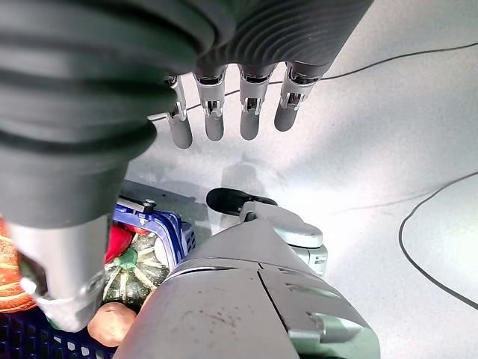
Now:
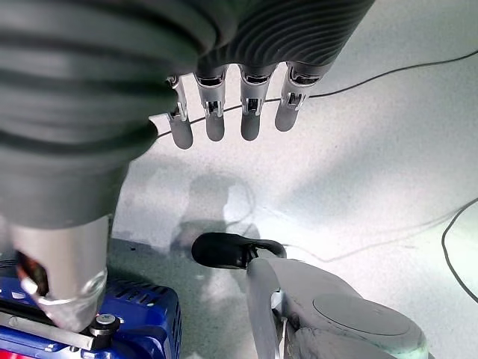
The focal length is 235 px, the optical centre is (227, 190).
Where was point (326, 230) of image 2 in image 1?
[320, 192]
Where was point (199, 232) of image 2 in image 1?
[212, 187]
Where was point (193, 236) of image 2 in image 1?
[208, 189]
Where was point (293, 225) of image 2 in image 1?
[290, 186]
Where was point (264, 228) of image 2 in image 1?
[264, 187]
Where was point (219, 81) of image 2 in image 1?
on the gripper
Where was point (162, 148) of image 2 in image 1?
hidden
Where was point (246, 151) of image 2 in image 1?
hidden
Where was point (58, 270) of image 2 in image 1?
on the gripper
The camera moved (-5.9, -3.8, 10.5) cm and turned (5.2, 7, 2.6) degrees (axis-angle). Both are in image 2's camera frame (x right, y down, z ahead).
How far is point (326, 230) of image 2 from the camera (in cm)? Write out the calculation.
In image 1: (320, 192)
Lens distortion: small
Without the rotation = (320, 192) rotated by (-5.2, -7, -2.6) degrees = (289, 209)
Parallax in x = 289 - 326 = -37 px
Pixels from centre = 289 - 227 = 62 px
Depth = (focal length * move right - pixels from centre * move ahead) / parallax = (235 * (-5.9) - 62 * 10.5) / (-37) = (-1386.5 - 651) / (-37) = -2037.5 / (-37) = 55.1 cm
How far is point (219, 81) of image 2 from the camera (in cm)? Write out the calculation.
In image 1: it moves with the camera, so can't triangulate
Depth by eye ≈ 12.1 cm
